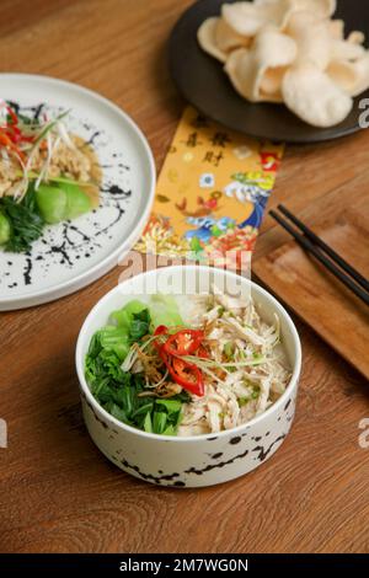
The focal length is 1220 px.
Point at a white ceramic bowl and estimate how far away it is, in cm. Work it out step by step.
Position in the image: (199, 448)
Edge pixels: (172, 268), (202, 485)
Size in the image = √((202 − 172)² + (485 − 268)²) = 219 px
True size ≈ 14.0 cm
Depth = focal length × true size ÷ size in the image = 1220 × 14.0 ÷ 219 = 78.0 cm
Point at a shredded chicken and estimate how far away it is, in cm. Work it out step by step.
Position in the image: (235, 367)
Edge pixels: (223, 429), (247, 301)
Size in the image = √((247 − 223)² + (429 − 301)²) = 130 px
True size ≈ 8.6 cm
Depth = focal length × true size ÷ size in the image = 1220 × 8.6 ÷ 130 = 80.7 cm
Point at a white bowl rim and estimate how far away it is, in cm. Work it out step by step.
Position in the image: (208, 434)
Edge pixels: (78, 370), (301, 356)
Size in the image = √((301 − 78)² + (370 − 356)²) = 223 px
True size ≈ 14.8 cm
Depth = focal length × true size ÷ size in the image = 1220 × 14.8 ÷ 223 = 81.0 cm
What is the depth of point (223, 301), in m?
0.842
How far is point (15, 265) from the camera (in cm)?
93.5
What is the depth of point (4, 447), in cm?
83.9
